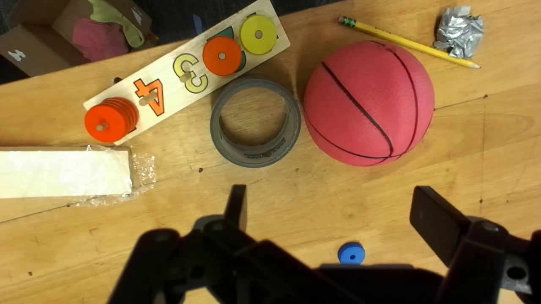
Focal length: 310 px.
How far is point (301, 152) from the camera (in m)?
0.38
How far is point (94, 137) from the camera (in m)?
0.29
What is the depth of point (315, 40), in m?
0.33
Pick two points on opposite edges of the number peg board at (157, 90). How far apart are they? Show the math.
Actual size: about 21.1 cm
Endpoints: (87, 132), (279, 20)
Size in the image = sqrt((279 - 87)^2 + (132 - 20)^2) = 222 px
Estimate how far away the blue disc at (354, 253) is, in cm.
43.2
